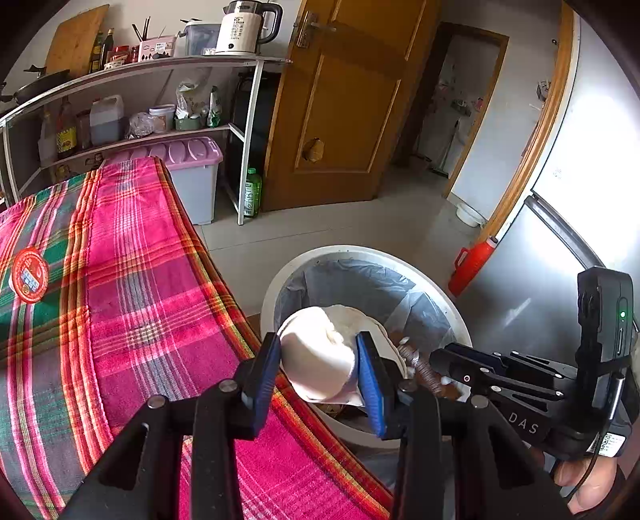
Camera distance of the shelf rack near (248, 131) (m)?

0.763

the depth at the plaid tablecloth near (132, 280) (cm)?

15.2

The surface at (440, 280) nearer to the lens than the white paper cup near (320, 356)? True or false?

false

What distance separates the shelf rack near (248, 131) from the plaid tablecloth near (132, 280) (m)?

0.813

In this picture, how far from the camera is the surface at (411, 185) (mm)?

2107

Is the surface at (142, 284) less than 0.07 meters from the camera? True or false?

false

